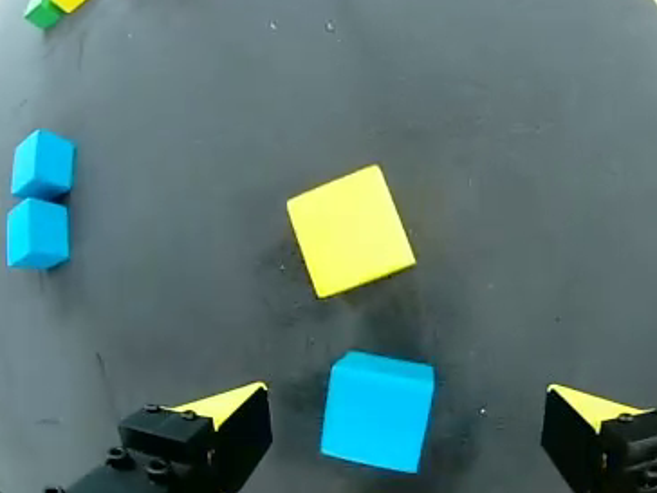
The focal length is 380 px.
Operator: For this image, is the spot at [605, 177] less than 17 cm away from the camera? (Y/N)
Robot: Y.
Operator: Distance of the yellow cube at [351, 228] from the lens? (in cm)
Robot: 10.7
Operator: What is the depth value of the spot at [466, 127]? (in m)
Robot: 0.130
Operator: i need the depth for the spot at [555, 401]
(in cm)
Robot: 8.6
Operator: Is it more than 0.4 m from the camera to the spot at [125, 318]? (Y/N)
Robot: N.
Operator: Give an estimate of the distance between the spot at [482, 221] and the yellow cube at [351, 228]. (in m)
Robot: 0.051
